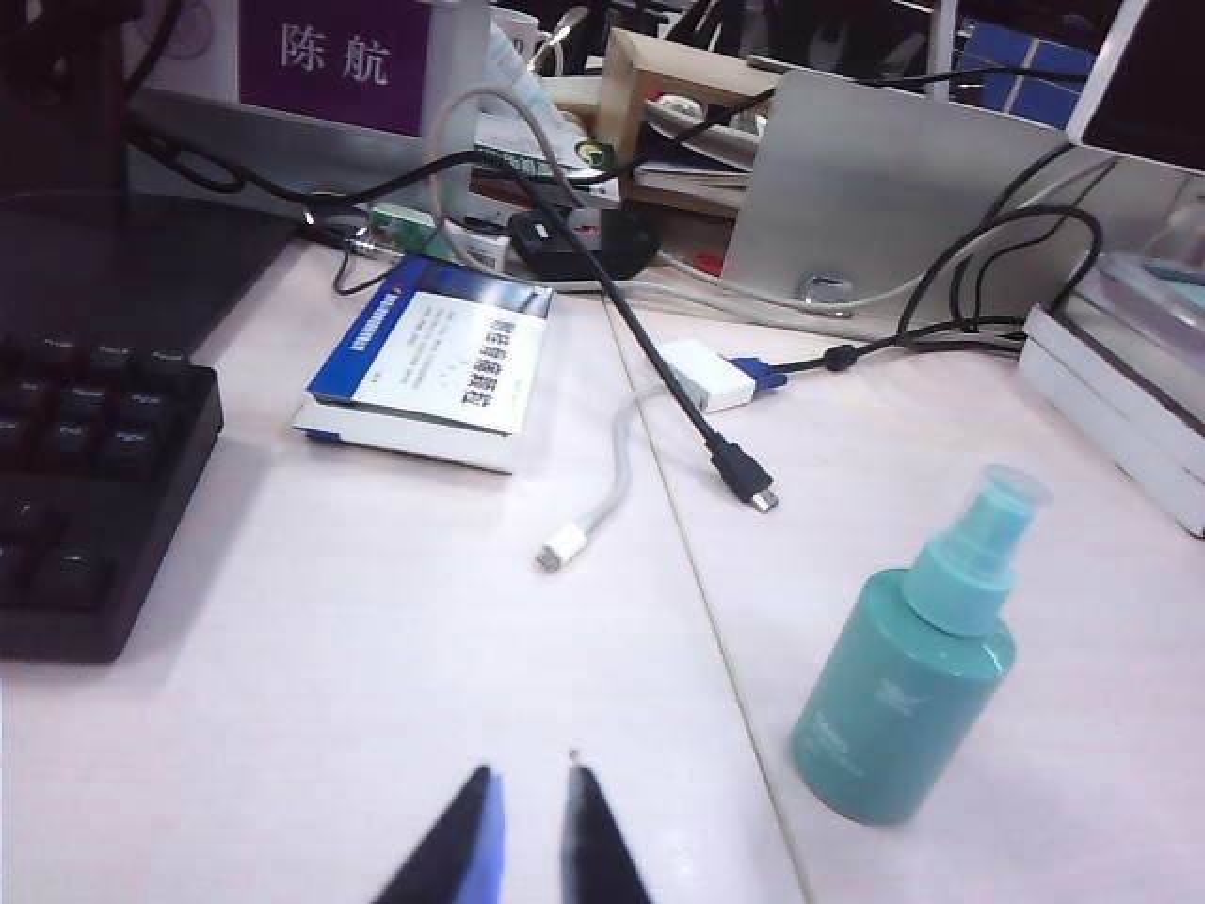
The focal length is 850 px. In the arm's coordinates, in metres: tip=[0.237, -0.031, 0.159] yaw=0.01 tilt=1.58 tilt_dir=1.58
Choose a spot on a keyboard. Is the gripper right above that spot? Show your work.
Keyboard: at (110, 428)
Spot straight below the gripper: below the image
Offset right in the image ≈ -0.161 m
Offset up in the image ≈ 0.208 m
Image right, in the arm's axes = (cos(yaw), sin(yaw)) = (cos(0.01), sin(0.01)) = (1.000, 0.010)
Image up, in the arm's axes = (-sin(yaw), cos(yaw)) = (-0.010, 1.000)
Move = offset right × image right + offset up × image up = -0.161 × (1.000, 0.010) + 0.208 × (-0.010, 1.000) = (-0.163, 0.206) m
Target = tip + move = (0.237, -0.031) + (-0.163, 0.206) = (0.074, 0.175) m
Length of the move = √((-0.163)² + 0.206²) = 0.263 m
Lined up (within 0.02 m)? 0.263 ≥ 0.02, so no
